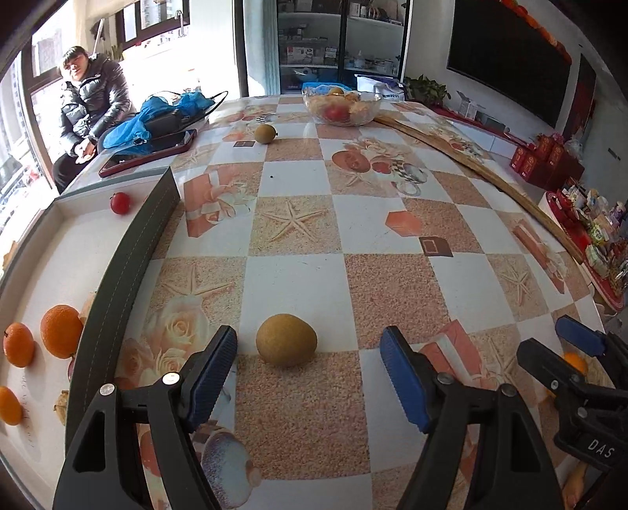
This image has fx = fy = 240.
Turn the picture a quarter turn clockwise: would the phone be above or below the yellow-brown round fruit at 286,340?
Above.
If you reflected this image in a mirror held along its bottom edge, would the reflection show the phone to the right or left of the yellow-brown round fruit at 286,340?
Left.
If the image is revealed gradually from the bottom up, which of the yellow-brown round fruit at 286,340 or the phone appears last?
The phone.
